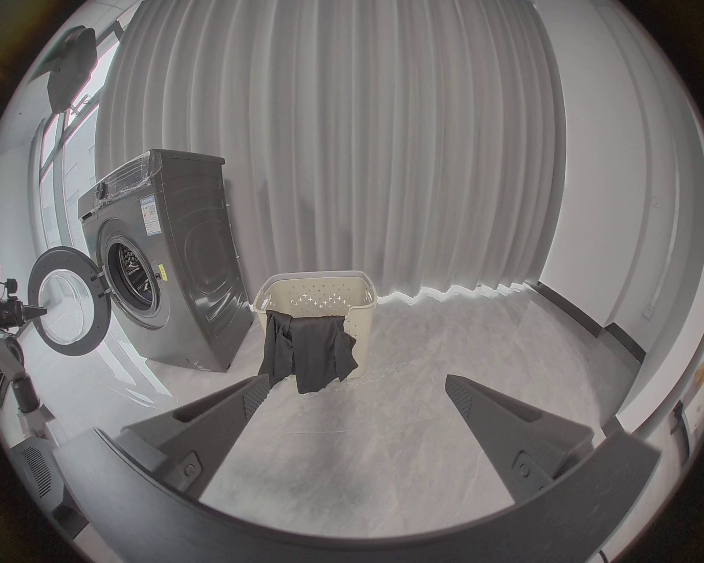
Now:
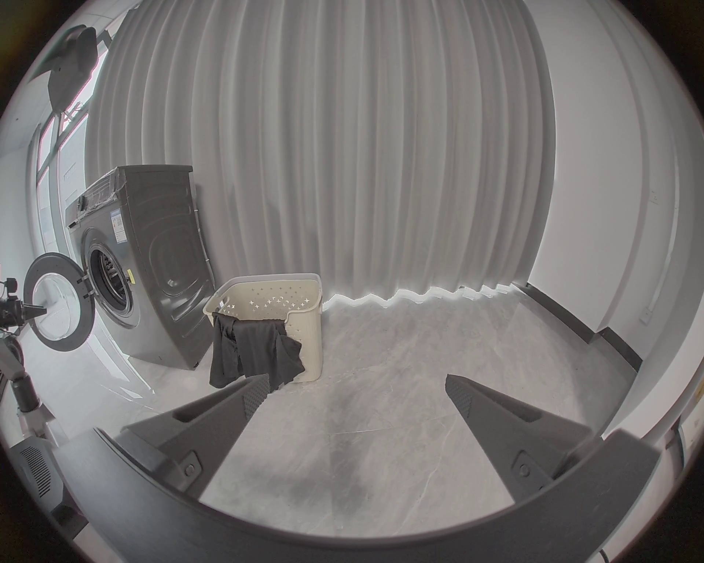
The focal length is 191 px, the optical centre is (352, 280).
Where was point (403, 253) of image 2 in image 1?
[430, 253]
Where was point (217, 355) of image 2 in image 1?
[269, 354]
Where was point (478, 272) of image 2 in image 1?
[495, 271]
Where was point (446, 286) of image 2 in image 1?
[466, 284]
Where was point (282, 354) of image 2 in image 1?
[343, 351]
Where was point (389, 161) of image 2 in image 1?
[421, 164]
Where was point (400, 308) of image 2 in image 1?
[426, 305]
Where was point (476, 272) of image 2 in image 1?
[494, 271]
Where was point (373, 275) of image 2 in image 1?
[401, 273]
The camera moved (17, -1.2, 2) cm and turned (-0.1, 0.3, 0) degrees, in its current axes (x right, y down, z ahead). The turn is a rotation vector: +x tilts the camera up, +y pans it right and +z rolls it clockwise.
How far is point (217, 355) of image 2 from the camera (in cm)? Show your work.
In image 1: (269, 354)
Lens distortion: too large to triangulate
Estimated depth ≈ 48.8 cm
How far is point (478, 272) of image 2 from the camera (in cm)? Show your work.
In image 1: (495, 271)
Lens distortion: too large to triangulate
Estimated depth ≈ 119.6 cm
